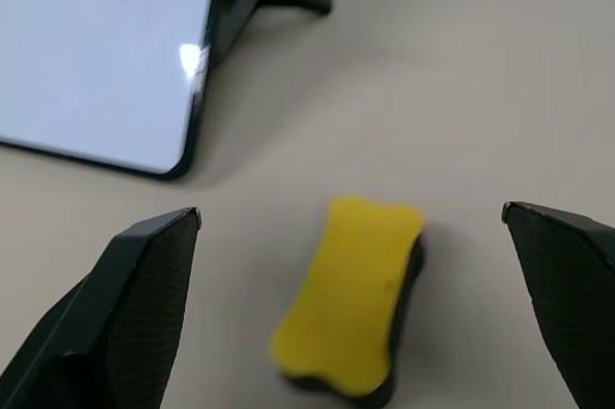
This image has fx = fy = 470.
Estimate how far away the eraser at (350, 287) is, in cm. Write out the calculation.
True size ≈ 6.3 cm
Edge pixels: (326, 391), (371, 202)
Size in the image = √((371 − 326)² + (391 − 202)²) = 194 px
Distance from the camera = focal length × true size / size in the image = 470 × 6.3 / 194 = 15.3 cm
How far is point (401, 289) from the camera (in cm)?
15.3
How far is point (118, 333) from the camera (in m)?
0.063
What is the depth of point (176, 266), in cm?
9.0
